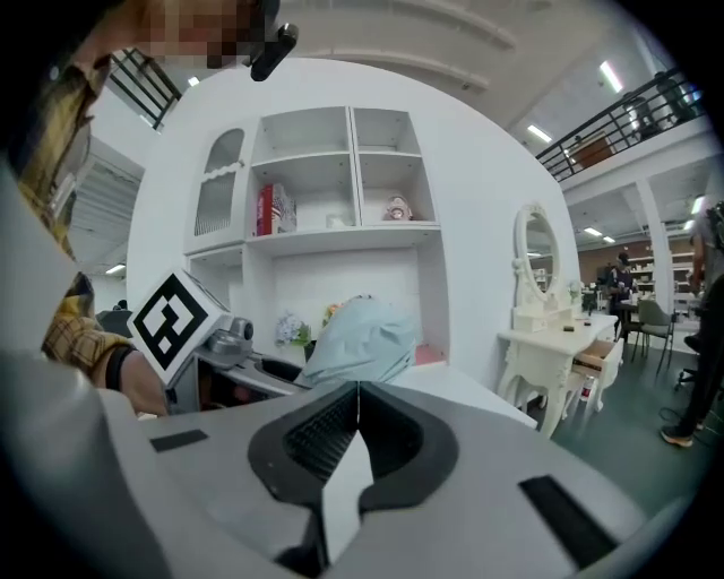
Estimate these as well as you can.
Depth of the point at (474, 176) from the viewer? Answer in a sentence.
Answer: The point at (474, 176) appears at a camera distance of 0.836 m.
Depth of the point at (292, 416) from the viewer? Answer in a sentence.
Answer: The point at (292, 416) appears at a camera distance of 0.058 m.
Depth of the point at (327, 366) from the viewer? Answer in a sentence.
Answer: The point at (327, 366) appears at a camera distance of 0.129 m.
Depth of the point at (276, 217) from the viewer? Answer in a sentence.
Answer: The point at (276, 217) appears at a camera distance of 0.579 m.
Depth of the point at (317, 141) from the viewer? Answer in a sentence.
Answer: The point at (317, 141) appears at a camera distance of 0.725 m.
Depth of the point at (454, 269) from the viewer? Answer in a sentence.
Answer: The point at (454, 269) appears at a camera distance of 0.819 m.
Work out how far the point at (317, 141) is from the point at (276, 217). Answer in a sentence.
Answer: Measured point to point, the point at (317, 141) and the point at (276, 217) are 0.562 m apart.
